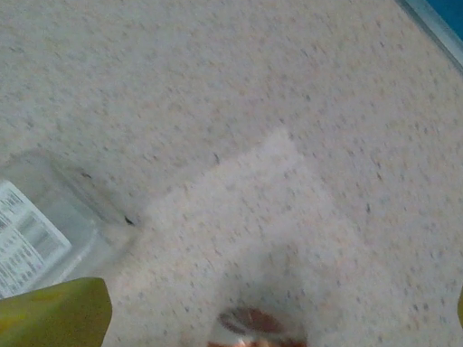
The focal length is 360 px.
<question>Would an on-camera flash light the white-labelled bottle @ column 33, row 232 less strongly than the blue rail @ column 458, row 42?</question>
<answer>no</answer>
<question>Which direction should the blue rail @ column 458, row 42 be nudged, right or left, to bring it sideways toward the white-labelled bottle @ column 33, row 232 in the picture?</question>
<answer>left</answer>
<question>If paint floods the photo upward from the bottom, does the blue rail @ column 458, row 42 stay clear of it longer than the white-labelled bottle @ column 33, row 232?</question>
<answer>yes</answer>
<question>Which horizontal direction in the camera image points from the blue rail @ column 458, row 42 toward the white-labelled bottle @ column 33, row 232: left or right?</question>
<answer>left</answer>
